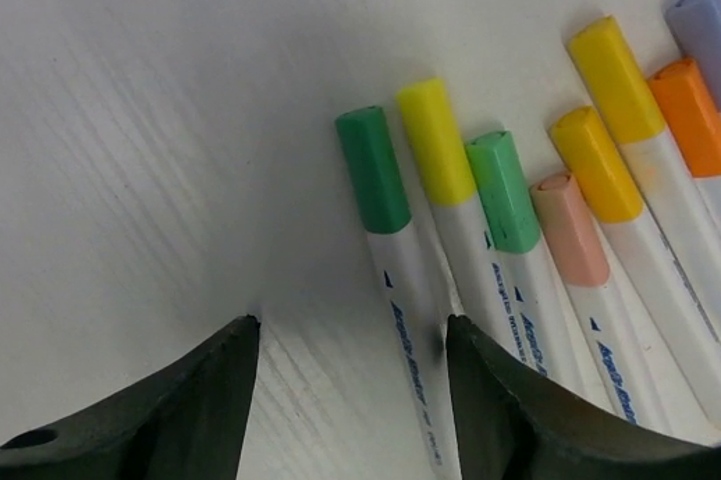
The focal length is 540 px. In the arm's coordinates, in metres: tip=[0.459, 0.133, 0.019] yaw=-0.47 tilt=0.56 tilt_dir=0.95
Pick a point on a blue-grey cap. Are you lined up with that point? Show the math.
Blue-grey cap: at (700, 20)
Spot straight below the gripper: (357, 319)
Error right in the picture ≈ 0.086 m
Error up in the picture ≈ 0.081 m
Picture right, in the arm's axes = (cos(yaw), sin(yaw)) = (cos(-0.47), sin(-0.47)) = (0.892, -0.453)
Picture up, in the arm's axes = (-sin(yaw), cos(yaw)) = (0.453, 0.892)
Move = error right × picture right + error up × picture up = 0.086 × (0.892, -0.453) + 0.081 × (0.453, 0.892) = (0.113, 0.033) m
Target = tip + move = (0.459, 0.133) + (0.113, 0.033) = (0.572, 0.166) m
Length of the move = √(0.113² + 0.033²) = 0.118 m
Lined up (within 0.02 m)? 0.118 ≥ 0.02, so no
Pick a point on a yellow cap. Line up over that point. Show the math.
Yellow cap: at (604, 60)
Spot straight below the gripper: (357, 319)
Error right in the picture ≈ 0.061 m
Error up in the picture ≈ 0.071 m
Picture right, in the arm's axes = (cos(yaw), sin(yaw)) = (cos(-0.47), sin(-0.47)) = (0.892, -0.453)
Picture up, in the arm's axes = (-sin(yaw), cos(yaw)) = (0.453, 0.892)
Move = error right × picture right + error up × picture up = 0.061 × (0.892, -0.453) + 0.071 × (0.453, 0.892) = (0.087, 0.036) m
Target = tip + move = (0.459, 0.133) + (0.087, 0.036) = (0.546, 0.169) m
Length of the move = √(0.087² + 0.036²) = 0.094 m
Lined up before moving (within 0.02 m)? 0.094 ≥ 0.02, so no
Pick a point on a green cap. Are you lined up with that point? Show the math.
Green cap: at (362, 131)
Spot straight below the gripper: (357, 319)
Error right in the picture ≈ 0.002 m
Error up in the picture ≈ 0.054 m
Picture right, in the arm's axes = (cos(yaw), sin(yaw)) = (cos(-0.47), sin(-0.47)) = (0.892, -0.453)
Picture up, in the arm's axes = (-sin(yaw), cos(yaw)) = (0.453, 0.892)
Move = error right × picture right + error up × picture up = 0.002 × (0.892, -0.453) + 0.054 × (0.453, 0.892) = (0.026, 0.047) m
Target = tip + move = (0.459, 0.133) + (0.026, 0.047) = (0.485, 0.180) m
Length of the move = √(0.026² + 0.047²) = 0.054 m
Lined up (within 0.02 m)? 0.054 ≥ 0.02, so no
